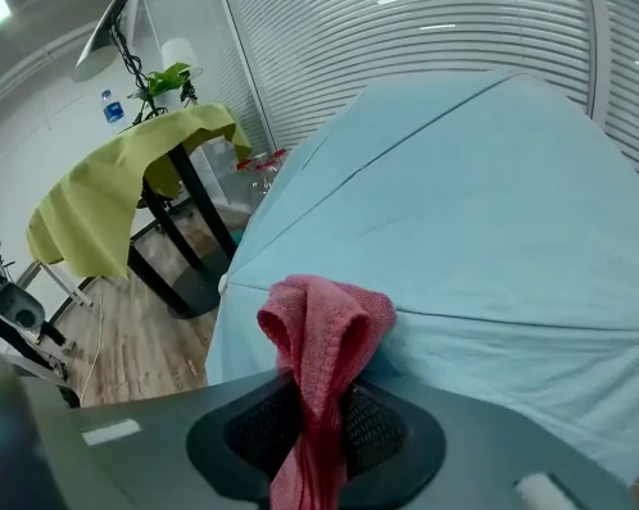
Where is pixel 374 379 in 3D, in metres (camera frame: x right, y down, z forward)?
(0.025, 0.058, 0.078)

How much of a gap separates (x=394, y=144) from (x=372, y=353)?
0.168 m

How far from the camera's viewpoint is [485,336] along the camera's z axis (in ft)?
0.213

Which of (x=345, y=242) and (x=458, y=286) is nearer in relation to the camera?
(x=458, y=286)

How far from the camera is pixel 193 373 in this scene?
642mm

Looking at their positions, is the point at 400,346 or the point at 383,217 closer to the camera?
the point at 400,346

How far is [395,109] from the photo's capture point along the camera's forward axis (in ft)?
0.610

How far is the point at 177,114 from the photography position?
411 mm

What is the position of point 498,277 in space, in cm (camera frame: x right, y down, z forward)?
(8.6, 1.0, 7.3)

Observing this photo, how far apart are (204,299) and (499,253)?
116.5cm

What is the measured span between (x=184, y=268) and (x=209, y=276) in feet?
1.283

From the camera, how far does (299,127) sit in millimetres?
763

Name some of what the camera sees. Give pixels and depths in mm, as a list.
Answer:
- umbrella (486, 231): 84 mm
- cloth (322, 347): 80 mm

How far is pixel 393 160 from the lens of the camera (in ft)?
0.478

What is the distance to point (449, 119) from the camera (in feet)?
0.431

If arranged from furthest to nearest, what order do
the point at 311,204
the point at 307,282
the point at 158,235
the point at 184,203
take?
the point at 184,203 → the point at 158,235 → the point at 311,204 → the point at 307,282

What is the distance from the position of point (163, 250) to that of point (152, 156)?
1764 mm

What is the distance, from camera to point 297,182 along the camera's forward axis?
23.9cm
